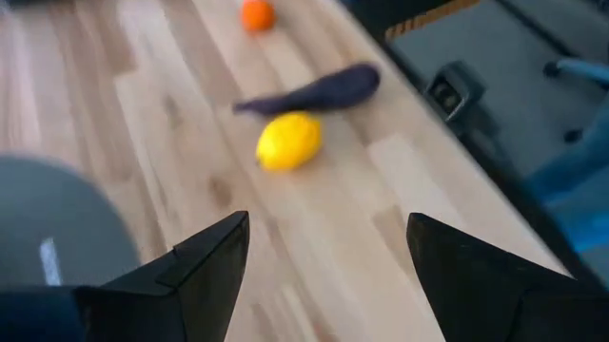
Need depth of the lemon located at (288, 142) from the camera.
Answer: Its depth is about 29 centimetres.
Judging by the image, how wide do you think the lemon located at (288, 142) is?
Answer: Maybe 6 centimetres.
